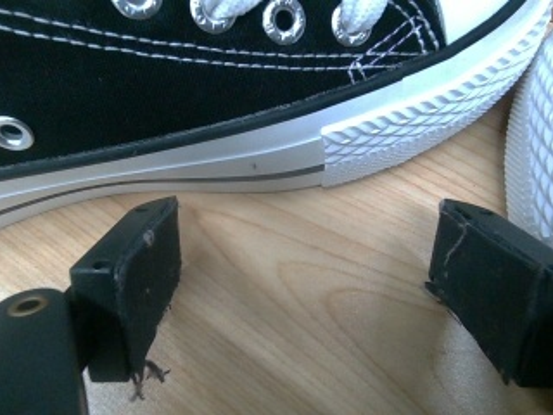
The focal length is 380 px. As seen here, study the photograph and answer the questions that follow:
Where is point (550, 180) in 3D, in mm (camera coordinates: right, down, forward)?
(66, -6, 92)

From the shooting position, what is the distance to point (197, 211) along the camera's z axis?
114mm

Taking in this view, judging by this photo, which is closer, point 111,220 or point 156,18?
point 156,18

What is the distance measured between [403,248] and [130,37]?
8.7 centimetres

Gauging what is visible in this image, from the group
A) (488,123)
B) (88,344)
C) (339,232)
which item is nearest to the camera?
(88,344)

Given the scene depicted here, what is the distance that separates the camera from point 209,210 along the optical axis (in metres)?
0.114

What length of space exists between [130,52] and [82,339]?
5.5 centimetres

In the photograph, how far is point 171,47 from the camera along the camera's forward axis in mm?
77

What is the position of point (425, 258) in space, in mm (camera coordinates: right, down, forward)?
(42, 15, 108)

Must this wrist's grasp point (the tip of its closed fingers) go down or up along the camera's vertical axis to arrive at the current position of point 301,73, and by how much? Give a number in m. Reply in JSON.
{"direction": "up", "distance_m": 0.037}

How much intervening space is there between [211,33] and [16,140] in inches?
1.87

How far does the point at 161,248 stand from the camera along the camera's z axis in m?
0.079

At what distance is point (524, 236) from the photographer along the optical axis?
0.244ft

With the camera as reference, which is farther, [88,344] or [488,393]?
[488,393]

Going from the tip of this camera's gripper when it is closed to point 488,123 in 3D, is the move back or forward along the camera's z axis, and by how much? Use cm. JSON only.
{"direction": "forward", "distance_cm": 1.9}

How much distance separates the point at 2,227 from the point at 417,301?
121 millimetres

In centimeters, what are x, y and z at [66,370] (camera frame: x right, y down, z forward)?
(-2.7, 2.1, 4.7)

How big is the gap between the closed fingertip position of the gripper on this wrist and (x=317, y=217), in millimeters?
7

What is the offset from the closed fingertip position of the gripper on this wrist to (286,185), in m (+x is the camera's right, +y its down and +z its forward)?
(-0.004, -0.013, 0.000)

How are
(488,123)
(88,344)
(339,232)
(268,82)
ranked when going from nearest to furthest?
(88,344)
(268,82)
(339,232)
(488,123)

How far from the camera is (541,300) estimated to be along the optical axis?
0.064 m

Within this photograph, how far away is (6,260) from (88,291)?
0.064m

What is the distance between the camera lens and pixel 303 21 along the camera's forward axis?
0.272ft

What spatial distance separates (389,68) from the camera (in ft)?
0.294

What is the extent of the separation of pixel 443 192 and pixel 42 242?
0.400ft

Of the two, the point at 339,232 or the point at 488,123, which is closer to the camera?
the point at 339,232

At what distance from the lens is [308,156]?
0.320 ft
